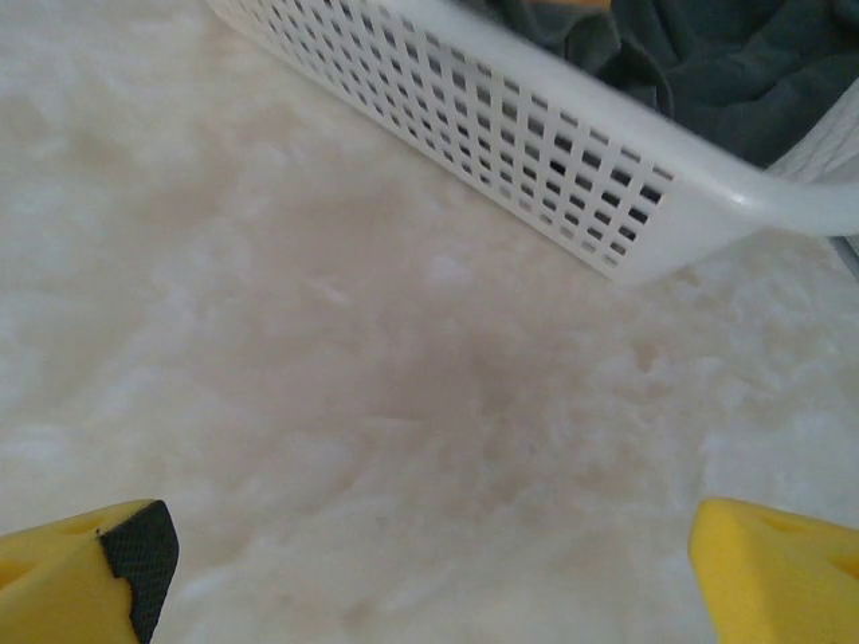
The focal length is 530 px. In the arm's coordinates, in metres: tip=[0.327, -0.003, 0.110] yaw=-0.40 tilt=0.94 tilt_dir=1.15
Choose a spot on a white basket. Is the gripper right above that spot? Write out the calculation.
White basket: at (537, 128)
Going straight down, the gripper lands at: (423, 564)
Offset right in the picture ≈ 0.036 m
Offset up in the picture ≈ 0.124 m
Picture right, in the arm's axes = (cos(yaw), sin(yaw)) = (cos(-0.40), sin(-0.40)) = (0.921, -0.389)
Picture up, in the arm's axes = (-sin(yaw), cos(yaw)) = (0.389, 0.921)
Move = offset right × picture right + offset up × picture up = 0.036 × (0.921, -0.389) + 0.124 × (0.389, 0.921) = (0.081, 0.100) m
Target = tip + move = (0.327, -0.003) + (0.081, 0.100) = (0.408, 0.097) m
Distance to move = √(0.081² + 0.100²) = 0.129 m
Lined up (within 0.02 m)? 0.129 ≥ 0.02, so no
